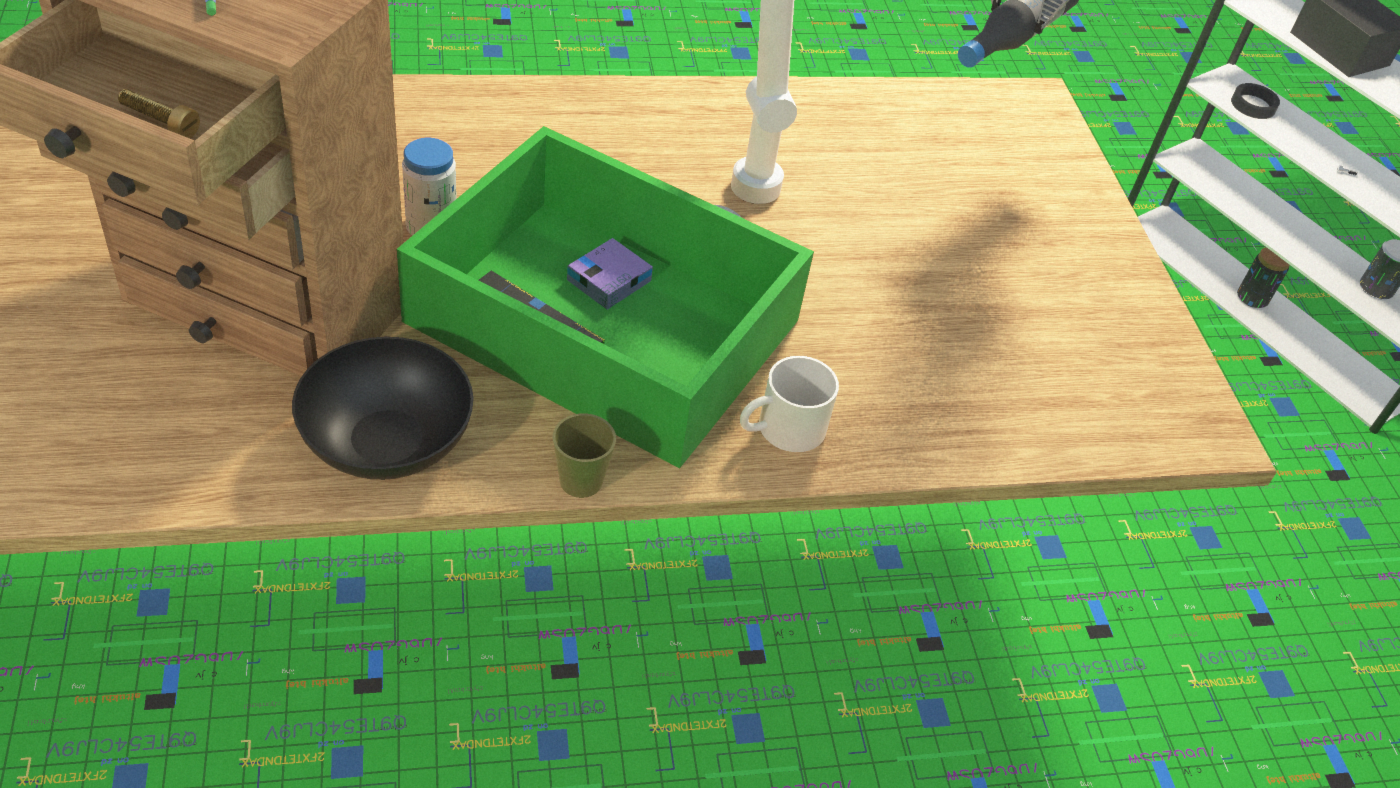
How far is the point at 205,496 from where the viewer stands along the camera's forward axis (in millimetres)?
1470

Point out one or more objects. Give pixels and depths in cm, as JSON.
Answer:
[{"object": "cup", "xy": [583, 445], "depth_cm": 153.4}, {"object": "bottle", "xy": [1006, 29], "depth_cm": 178.1}]

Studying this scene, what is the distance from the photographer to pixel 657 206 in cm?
173.9

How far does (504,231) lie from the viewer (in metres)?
1.78

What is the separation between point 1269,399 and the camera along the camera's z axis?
116.07 inches

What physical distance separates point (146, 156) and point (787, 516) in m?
1.57

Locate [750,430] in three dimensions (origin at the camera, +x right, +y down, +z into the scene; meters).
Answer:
(0.059, 0.043, 1.590)

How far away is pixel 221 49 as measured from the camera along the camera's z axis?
50.61 inches

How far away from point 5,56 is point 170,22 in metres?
0.16

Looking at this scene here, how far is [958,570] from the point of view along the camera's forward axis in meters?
2.54

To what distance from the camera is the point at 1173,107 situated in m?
3.02

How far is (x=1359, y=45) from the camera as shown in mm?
2638

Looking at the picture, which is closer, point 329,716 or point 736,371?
point 736,371

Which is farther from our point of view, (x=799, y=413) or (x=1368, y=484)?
(x=1368, y=484)

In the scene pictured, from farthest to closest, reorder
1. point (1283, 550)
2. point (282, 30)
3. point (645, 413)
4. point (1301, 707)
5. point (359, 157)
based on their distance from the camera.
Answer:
point (1283, 550) → point (1301, 707) → point (645, 413) → point (359, 157) → point (282, 30)

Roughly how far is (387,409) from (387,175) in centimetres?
26.8

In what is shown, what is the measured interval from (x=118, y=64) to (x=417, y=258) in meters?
0.38

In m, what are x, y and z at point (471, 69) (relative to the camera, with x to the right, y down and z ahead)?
(-0.575, -0.816, 3.427)
